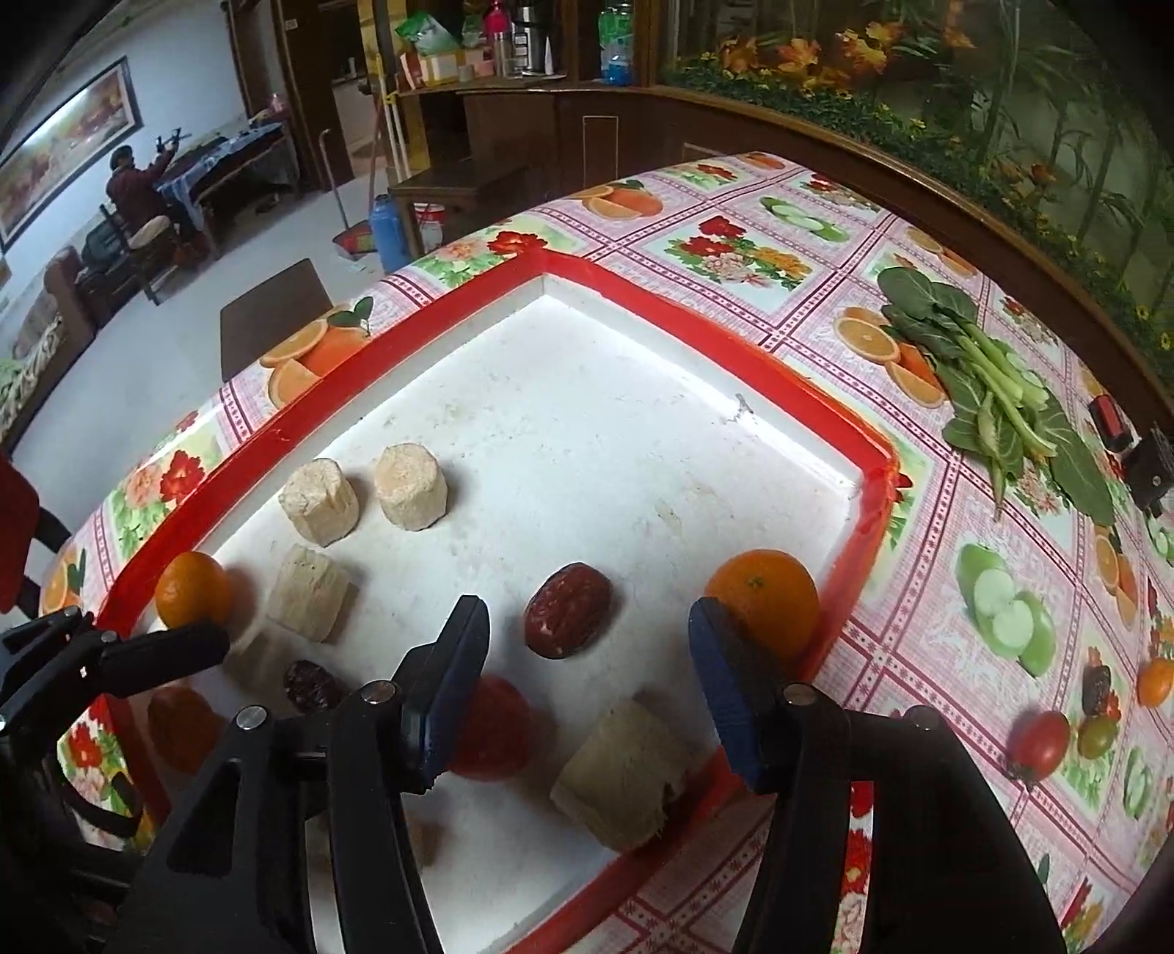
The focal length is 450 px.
Input: Turn this picture upside down. Is the orange at pixel (764,588) then on the left or right of the tomato at pixel (495,743)?
Output: Left
Input: Which one, the orange at pixel (764,588) or the tomato at pixel (495,743), is not the rightmost of the two?
Output: The tomato
